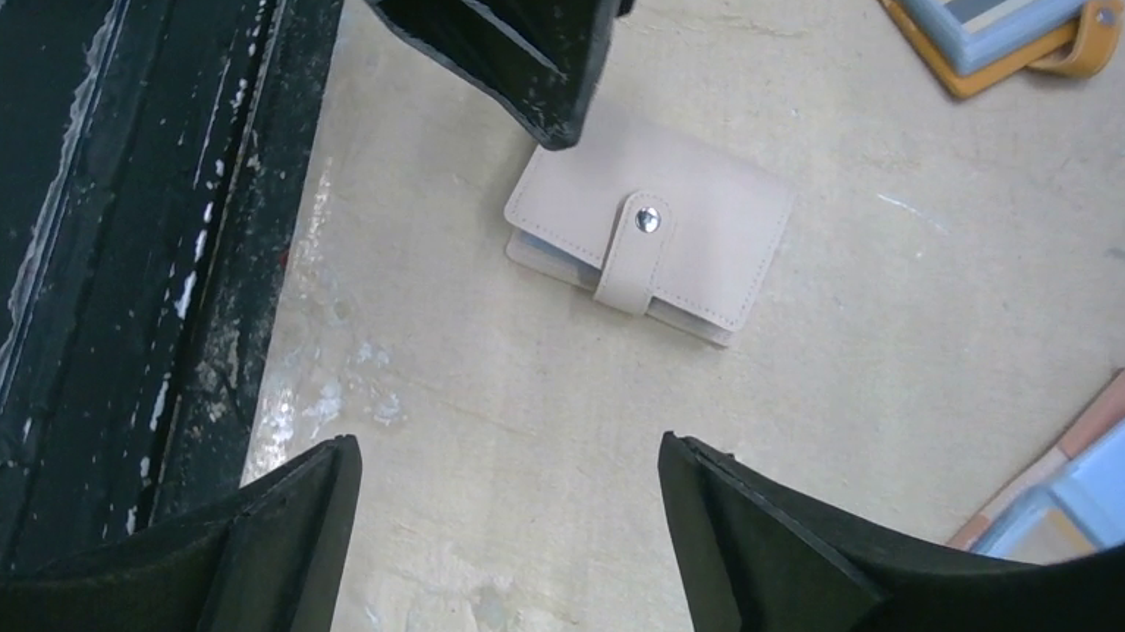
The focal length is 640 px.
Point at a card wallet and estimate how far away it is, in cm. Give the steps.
Pixel: (647, 219)
Edges: (527, 167), (766, 272)
Apparent size = √((766 − 527)² + (272 − 167)²) = 261 px
Real size ≈ 10.4 cm
Distance = focal length × real size / apparent size = 640 × 10.4 / 261 = 25.5 cm
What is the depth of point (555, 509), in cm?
25.5
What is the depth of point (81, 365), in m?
0.25
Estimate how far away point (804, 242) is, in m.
0.28
